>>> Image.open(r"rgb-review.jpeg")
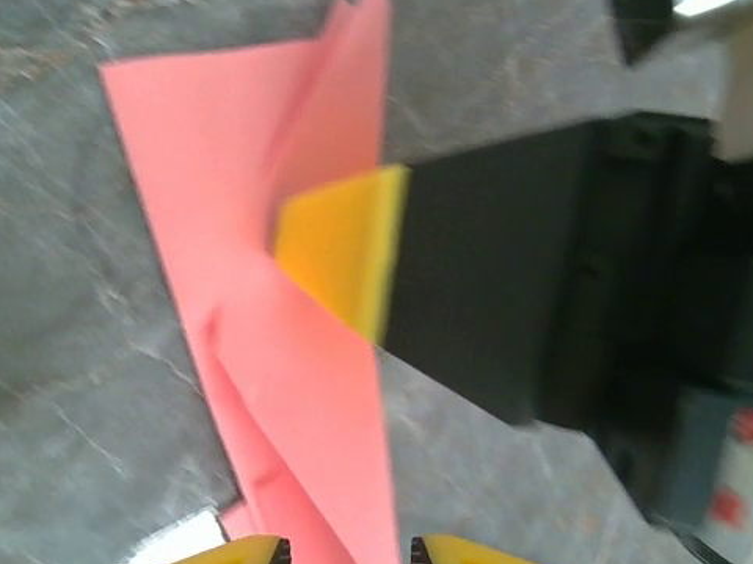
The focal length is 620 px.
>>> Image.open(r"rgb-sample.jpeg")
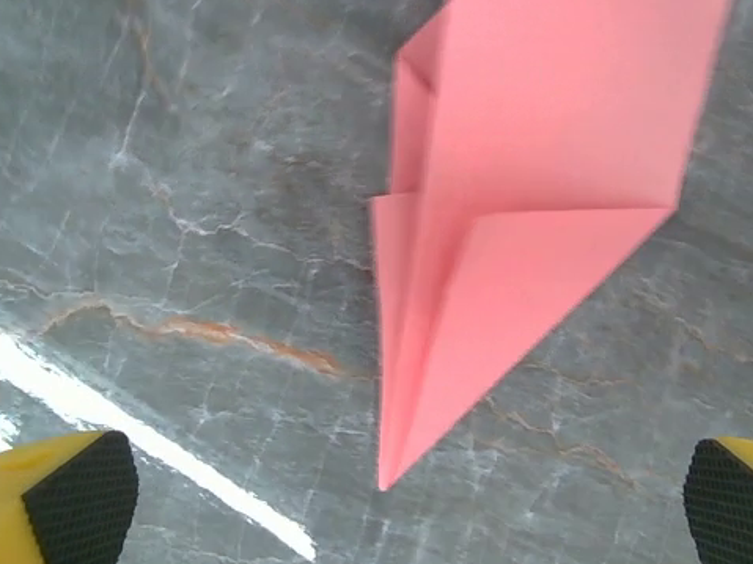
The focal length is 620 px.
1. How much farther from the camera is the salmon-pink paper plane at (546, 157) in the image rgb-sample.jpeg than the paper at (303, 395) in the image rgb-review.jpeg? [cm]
3.2 cm
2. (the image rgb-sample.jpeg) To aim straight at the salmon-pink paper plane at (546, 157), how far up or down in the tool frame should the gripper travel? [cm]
1.0 cm up
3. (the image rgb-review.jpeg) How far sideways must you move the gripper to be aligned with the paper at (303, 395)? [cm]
1.2 cm left
